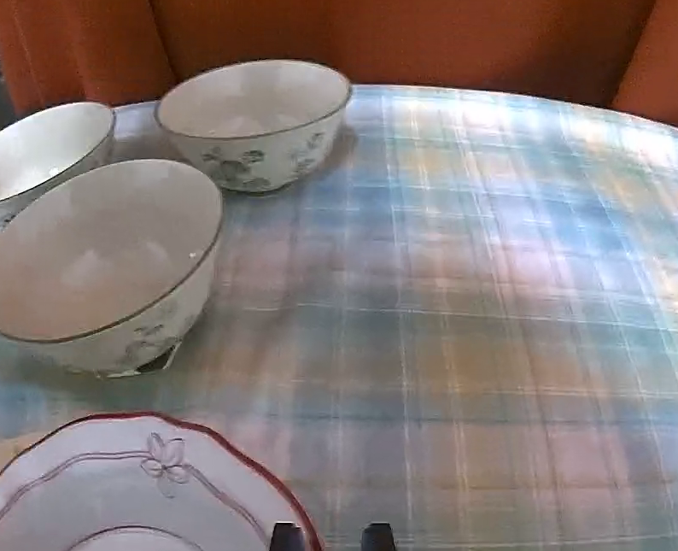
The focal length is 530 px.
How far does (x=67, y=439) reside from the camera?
0.412 ft

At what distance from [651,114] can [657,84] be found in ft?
0.119

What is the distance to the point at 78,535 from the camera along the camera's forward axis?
12.1cm

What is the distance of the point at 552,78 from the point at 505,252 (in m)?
0.258

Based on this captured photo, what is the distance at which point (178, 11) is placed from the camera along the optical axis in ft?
1.338

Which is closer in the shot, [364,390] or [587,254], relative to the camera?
[364,390]

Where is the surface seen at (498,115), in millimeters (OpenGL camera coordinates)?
(137, 147, -438)

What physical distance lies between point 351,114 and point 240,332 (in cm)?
24.4

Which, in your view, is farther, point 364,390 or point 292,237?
point 292,237

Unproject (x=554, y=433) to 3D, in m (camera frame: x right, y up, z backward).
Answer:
(0.102, -0.070, -0.225)

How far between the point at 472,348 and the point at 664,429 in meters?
0.112

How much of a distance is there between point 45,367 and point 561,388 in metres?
0.270

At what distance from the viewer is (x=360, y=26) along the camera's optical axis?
1.429 ft

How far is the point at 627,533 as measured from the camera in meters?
0.187

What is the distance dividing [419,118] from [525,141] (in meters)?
0.090

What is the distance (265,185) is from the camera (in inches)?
12.72

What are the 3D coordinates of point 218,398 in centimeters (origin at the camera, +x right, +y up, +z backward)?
(-5.7, -5.6, -23.7)

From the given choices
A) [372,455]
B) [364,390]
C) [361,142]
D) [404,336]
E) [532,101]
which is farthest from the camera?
[532,101]

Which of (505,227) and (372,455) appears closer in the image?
(372,455)

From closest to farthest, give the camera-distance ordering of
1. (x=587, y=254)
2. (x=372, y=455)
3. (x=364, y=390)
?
(x=372, y=455)
(x=364, y=390)
(x=587, y=254)

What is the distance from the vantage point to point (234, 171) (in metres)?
0.304

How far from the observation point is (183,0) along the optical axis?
1.312 feet

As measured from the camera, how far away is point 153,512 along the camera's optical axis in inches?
4.76
